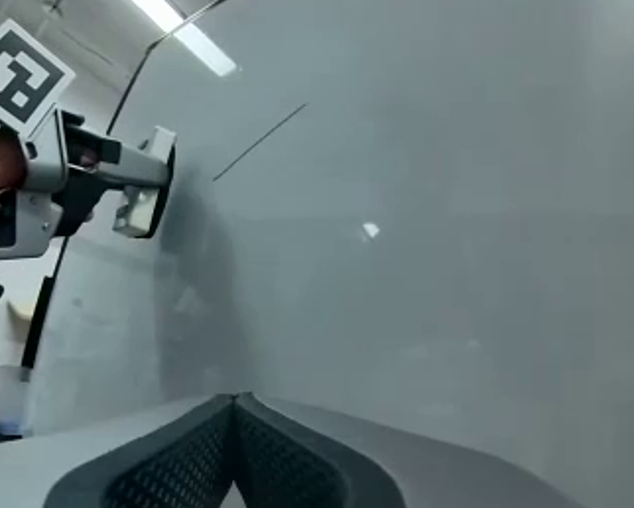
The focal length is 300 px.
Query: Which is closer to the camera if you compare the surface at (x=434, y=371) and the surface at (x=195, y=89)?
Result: It looks like the surface at (x=434, y=371) is nearer.
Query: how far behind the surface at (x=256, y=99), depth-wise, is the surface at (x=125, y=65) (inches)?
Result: Estimated 82.6 inches.
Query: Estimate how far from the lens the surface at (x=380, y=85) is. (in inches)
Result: I'd say 9.0 inches.
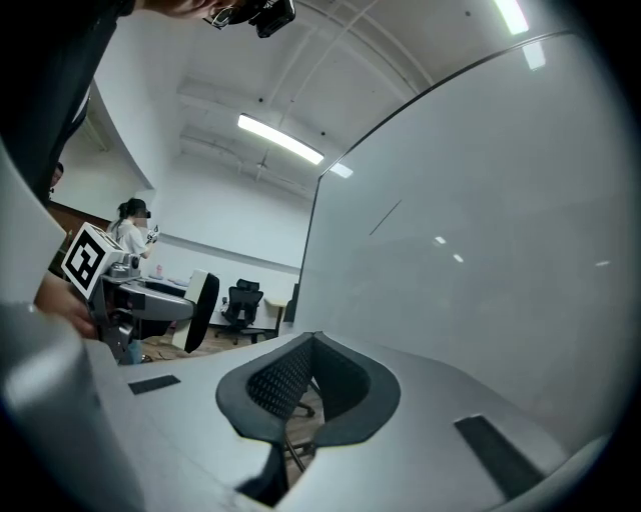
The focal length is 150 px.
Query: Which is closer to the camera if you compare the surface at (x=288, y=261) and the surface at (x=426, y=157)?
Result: It looks like the surface at (x=426, y=157) is nearer.
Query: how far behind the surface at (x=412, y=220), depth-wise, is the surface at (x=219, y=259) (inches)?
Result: Estimated 91.4 inches.
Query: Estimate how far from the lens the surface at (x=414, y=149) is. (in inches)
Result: I'd say 12.2 inches.
